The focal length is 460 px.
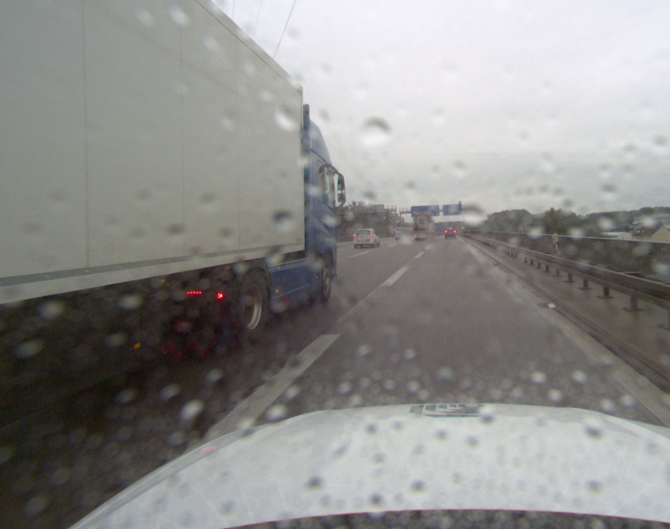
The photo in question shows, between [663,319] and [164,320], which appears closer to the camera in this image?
[164,320]

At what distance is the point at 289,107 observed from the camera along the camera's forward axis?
8149mm

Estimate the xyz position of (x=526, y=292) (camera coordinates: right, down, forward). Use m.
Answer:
(4.39, 0.68, 10.08)

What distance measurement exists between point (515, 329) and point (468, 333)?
2.47 feet

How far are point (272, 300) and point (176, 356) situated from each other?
235 centimetres

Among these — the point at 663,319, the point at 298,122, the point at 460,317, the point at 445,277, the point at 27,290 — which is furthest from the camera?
the point at 445,277

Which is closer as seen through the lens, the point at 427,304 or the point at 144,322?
the point at 144,322

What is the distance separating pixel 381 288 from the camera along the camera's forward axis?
12.4 meters

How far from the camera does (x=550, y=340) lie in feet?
19.1

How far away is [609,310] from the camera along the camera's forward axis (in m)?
6.91

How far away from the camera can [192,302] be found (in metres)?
4.90

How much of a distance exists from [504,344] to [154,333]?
3926 mm

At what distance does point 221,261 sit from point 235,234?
475mm

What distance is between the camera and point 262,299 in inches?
271

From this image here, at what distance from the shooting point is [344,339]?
22.5 ft

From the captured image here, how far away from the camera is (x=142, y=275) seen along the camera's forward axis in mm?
4335

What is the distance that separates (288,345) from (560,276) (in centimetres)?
824

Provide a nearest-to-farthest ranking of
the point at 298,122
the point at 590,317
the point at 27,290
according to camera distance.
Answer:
the point at 27,290 < the point at 590,317 < the point at 298,122

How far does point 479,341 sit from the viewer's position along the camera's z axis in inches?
242

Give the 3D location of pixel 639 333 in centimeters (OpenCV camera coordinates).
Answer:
(393, 92, 541)

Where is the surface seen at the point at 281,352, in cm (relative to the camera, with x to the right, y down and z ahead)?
(-61, 110, 638)

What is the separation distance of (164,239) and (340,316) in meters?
4.57
